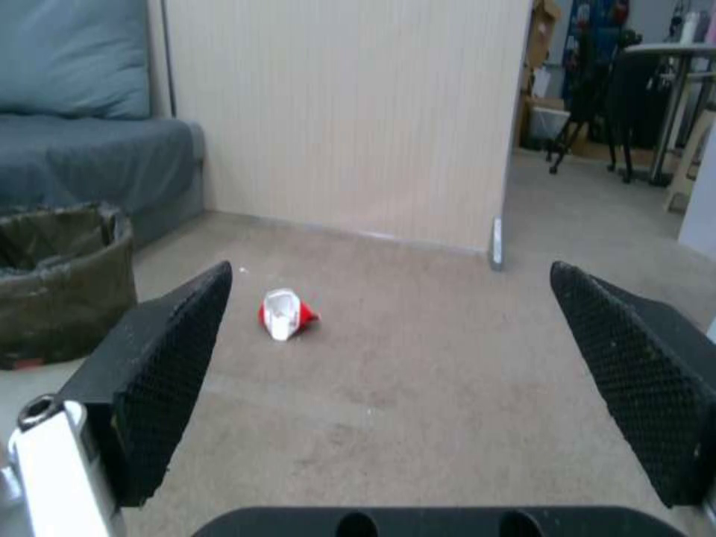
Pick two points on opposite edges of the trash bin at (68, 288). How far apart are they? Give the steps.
True span ≈ 23.2 cm
Edges: (68, 207), (68, 359)
Apparent span = 359 - 207 = 152 px
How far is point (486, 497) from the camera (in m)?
0.55
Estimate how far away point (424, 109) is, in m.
1.31
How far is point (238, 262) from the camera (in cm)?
116.5
